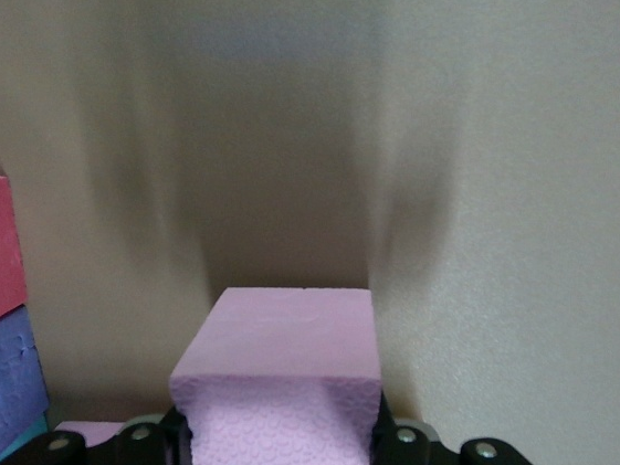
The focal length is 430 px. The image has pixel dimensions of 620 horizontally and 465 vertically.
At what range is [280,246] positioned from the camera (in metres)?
0.179

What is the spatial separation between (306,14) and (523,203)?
0.105 metres

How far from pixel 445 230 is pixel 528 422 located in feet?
0.316

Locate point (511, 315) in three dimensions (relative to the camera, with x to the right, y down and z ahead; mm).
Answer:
(82, 34, 171)

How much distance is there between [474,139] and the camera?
15.6 centimetres

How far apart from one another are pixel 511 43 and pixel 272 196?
0.332 feet

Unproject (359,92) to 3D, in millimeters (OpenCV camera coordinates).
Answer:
(18, -51, 158)

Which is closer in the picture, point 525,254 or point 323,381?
point 323,381

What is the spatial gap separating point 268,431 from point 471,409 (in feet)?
0.357

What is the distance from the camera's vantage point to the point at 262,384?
11.6 cm

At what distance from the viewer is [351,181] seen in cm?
16.7

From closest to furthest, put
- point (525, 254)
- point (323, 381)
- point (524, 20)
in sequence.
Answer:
1. point (323, 381)
2. point (524, 20)
3. point (525, 254)

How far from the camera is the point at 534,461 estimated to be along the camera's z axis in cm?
18.8

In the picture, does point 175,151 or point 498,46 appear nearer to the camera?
point 498,46

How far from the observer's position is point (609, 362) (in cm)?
17.0

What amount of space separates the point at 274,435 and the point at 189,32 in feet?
0.470

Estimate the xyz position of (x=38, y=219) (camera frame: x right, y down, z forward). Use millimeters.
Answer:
(-122, -6, 193)

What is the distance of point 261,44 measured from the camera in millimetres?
159

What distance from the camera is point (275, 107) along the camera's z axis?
0.164m

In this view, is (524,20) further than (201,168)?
No

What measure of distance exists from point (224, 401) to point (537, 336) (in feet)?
0.423

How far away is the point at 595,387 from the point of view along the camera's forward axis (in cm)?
17.4

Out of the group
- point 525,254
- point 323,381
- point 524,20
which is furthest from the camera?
point 525,254
